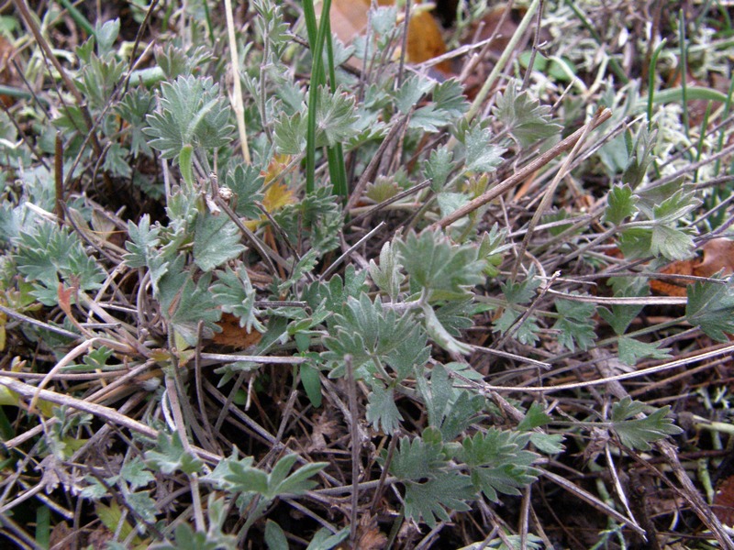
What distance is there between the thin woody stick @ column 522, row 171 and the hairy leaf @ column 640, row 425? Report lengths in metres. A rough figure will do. 0.09 m
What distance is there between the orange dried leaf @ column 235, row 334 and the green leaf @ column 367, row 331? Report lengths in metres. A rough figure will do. 0.05 m
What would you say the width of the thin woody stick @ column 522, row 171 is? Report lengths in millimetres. 3 mm
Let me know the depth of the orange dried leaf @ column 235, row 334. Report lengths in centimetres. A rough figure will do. 27 cm
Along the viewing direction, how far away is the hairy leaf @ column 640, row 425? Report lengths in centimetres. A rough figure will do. 27 cm
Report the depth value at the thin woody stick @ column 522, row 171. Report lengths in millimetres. 270 mm
